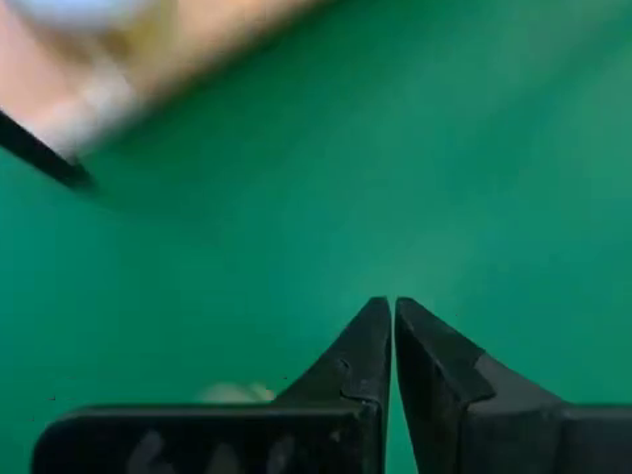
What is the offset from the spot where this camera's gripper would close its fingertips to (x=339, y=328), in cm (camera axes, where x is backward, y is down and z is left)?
(-13.7, 3.3, 0.6)

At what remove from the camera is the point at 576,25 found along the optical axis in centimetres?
31.1

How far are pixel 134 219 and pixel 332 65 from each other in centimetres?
15.3

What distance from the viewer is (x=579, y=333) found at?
0.263m

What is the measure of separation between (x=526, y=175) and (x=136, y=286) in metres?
0.252

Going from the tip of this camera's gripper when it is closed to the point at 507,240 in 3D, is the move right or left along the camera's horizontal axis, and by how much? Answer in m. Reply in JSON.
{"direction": "right", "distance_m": 0.106}

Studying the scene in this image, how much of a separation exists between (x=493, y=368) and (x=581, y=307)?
0.251m

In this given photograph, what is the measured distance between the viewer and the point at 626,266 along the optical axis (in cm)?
27.7

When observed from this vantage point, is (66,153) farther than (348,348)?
Yes

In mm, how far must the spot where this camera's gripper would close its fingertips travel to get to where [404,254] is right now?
155

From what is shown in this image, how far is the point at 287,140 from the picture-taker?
0.262 m

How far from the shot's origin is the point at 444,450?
65 mm

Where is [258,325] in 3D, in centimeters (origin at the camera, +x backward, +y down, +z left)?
(-24.0, 4.9, 3.1)

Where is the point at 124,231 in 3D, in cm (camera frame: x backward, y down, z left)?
(-24.1, -0.3, 10.3)

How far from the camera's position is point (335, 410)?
0.035 m

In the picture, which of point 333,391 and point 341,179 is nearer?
point 333,391

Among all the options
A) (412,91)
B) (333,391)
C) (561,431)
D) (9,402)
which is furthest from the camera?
(412,91)

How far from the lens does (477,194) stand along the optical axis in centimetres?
27.2

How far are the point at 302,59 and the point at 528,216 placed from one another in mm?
181

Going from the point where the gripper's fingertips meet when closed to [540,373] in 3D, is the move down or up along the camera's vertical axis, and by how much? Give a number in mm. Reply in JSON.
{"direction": "down", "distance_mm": 66}

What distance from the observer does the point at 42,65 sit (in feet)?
0.651

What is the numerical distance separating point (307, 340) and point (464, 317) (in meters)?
0.097

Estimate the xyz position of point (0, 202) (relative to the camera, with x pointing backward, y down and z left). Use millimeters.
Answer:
(-237, -18, 164)

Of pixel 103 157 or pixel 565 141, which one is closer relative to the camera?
pixel 103 157

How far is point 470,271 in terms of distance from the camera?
0.262m

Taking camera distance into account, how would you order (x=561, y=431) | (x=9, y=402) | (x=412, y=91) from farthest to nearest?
1. (x=412, y=91)
2. (x=9, y=402)
3. (x=561, y=431)
